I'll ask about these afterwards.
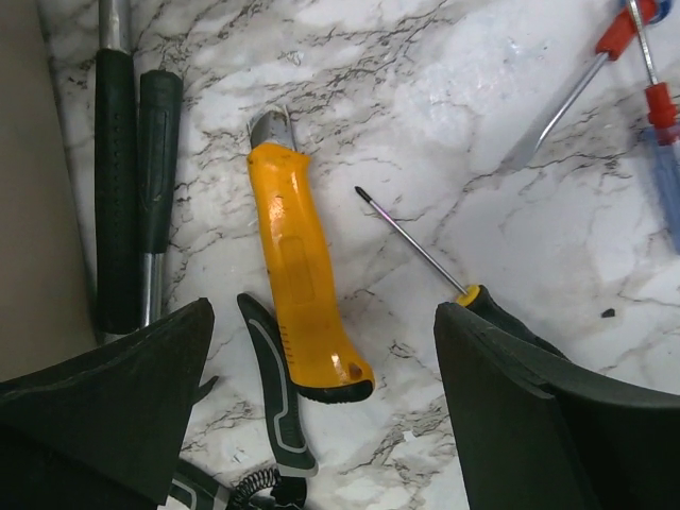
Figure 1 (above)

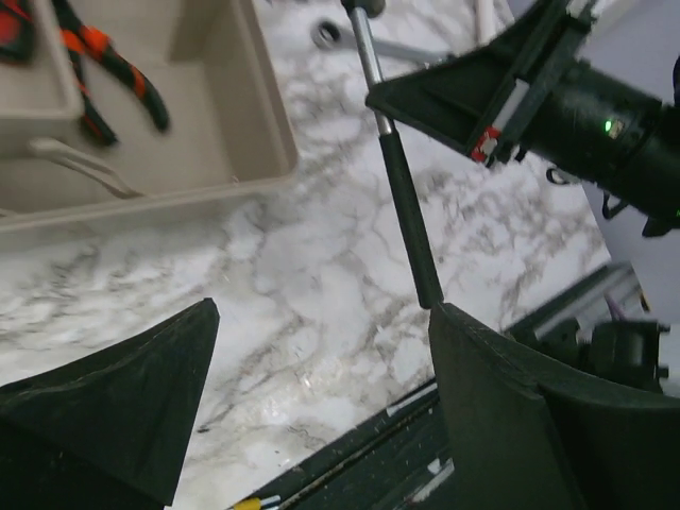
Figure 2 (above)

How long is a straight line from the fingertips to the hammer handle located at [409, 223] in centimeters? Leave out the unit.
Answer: 15.3
